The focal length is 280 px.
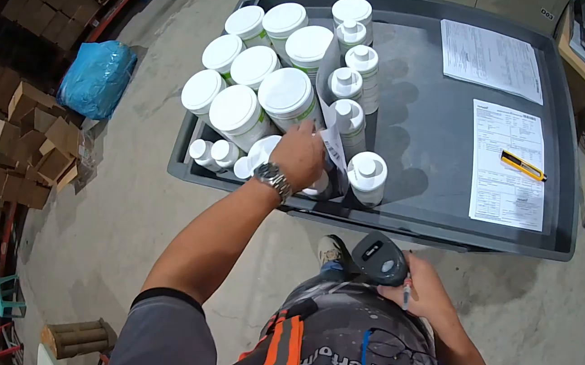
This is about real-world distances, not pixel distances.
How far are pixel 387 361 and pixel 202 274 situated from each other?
0.244 m

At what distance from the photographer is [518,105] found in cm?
52.4

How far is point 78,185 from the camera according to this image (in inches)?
76.60

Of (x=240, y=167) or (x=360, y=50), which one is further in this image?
(x=240, y=167)

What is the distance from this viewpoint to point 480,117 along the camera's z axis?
21.64 inches

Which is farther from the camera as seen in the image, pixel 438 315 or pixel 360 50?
pixel 360 50

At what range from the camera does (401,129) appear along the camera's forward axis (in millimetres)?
597

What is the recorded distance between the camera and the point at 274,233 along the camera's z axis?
141.7cm

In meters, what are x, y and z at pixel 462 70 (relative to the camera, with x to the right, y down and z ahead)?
(0.432, -0.294, 0.575)

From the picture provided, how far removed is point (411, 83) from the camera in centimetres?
61.4

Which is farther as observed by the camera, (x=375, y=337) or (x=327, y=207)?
(x=327, y=207)

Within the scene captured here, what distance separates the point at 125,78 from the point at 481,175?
2.653 metres

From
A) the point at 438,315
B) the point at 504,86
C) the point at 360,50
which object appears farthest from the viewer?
the point at 504,86

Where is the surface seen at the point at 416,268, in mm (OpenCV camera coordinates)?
(178, 122, 357)

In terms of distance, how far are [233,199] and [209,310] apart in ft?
4.206

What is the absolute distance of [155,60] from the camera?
2.119 metres

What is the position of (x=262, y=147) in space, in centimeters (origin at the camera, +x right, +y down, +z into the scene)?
(-6.0, -6.9, 54.7)

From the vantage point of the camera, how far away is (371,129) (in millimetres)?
624

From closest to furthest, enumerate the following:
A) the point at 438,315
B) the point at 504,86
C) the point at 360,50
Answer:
the point at 438,315
the point at 360,50
the point at 504,86

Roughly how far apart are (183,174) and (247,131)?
23.0 centimetres

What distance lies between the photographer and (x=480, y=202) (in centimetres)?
50.9

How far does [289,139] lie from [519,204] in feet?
1.773

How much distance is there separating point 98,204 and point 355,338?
2.222 m
